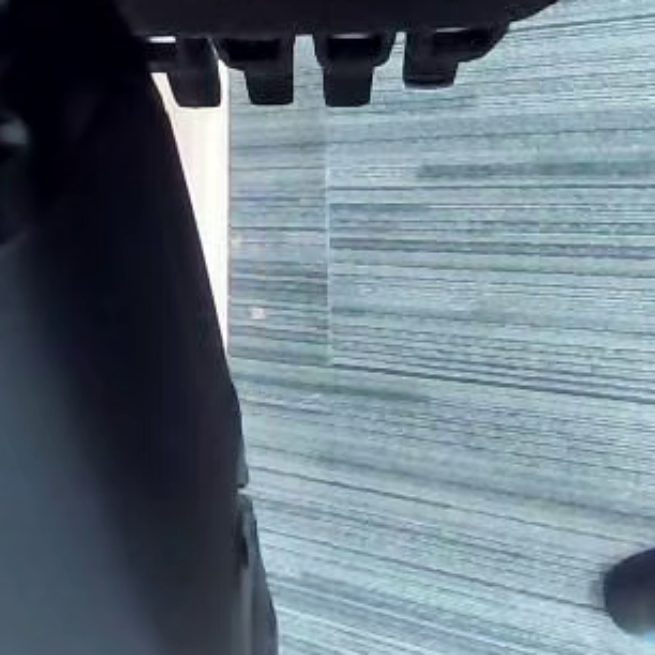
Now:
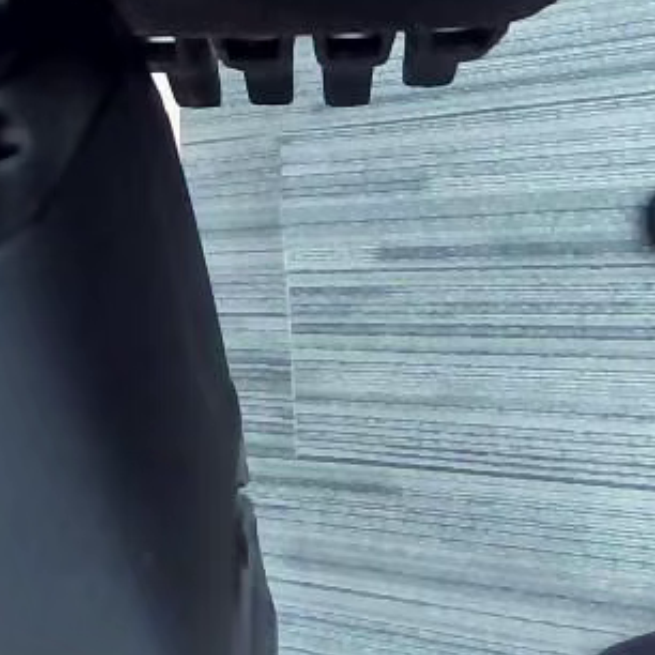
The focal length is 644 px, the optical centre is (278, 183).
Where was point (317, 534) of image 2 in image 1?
[347, 437]
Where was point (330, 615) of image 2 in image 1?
[355, 513]
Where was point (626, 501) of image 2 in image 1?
[653, 417]
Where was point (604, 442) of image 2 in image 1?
[636, 359]
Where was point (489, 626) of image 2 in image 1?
[509, 529]
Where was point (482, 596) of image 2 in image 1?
[505, 501]
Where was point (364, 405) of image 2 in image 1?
[398, 318]
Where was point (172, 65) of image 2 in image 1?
on the gripper
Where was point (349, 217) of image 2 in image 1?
[393, 134]
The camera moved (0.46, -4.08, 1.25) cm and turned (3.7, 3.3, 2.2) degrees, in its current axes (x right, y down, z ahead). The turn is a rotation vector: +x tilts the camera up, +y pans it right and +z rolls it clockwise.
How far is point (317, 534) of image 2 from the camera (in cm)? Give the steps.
Match in image 1: (347, 437)
Lens distortion: small
Without the rotation = (347, 437) rotated by (-3.7, -3.3, -2.2) degrees = (322, 483)
Shift in y = 483 - 534 = -51 px
Pixels from centre = 483 - 183 = 300 px
Depth = (focal length * move down - pixels from centre * move ahead) / shift = (644 * (-4.08) - 300 * 1.25) / (-51) = (-2627.52 - 375) / (-51) = -3002.52 / (-51) = 58.9 cm
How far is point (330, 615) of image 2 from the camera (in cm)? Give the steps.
Match in image 1: (355, 513)
Lens distortion: small
Without the rotation = (355, 513) rotated by (-3.7, -3.3, -2.2) degrees = (333, 563)
Shift in y = 563 - 615 = -52 px
Pixels from centre = 563 - 183 = 380 px
Depth = (focal length * move down - pixels from centre * move ahead) / shift = (644 * (-4.08) - 380 * 1.25) / (-52) = (-2627.52 - 475) / (-52) = -3102.52 / (-52) = 59.7 cm
